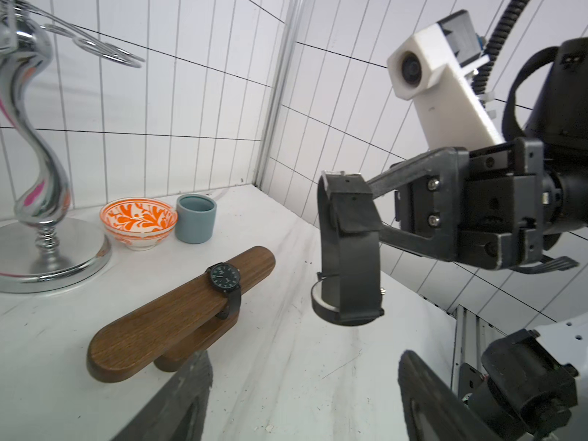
Input: Work out which of the spot at pixel (79, 243) and the spot at pixel (104, 76) is closer to the camera. Tell me briefly.
Output: The spot at pixel (79, 243), by the look of it.
Input: Work out which of the spot at pixel (345, 418) and the spot at pixel (182, 327) is closer to the camera. Tell me briefly.
Output: The spot at pixel (182, 327), by the look of it.
Input: Work out which of the spot at pixel (32, 193) and the spot at pixel (186, 222) is closer to the camera. Tell me briefly.
Output: The spot at pixel (32, 193), by the look of it.
Input: Where along the depth axis is the spot at pixel (181, 212), counting from the camera? Tell me briefly.
Output: Depth: 47.4 cm.
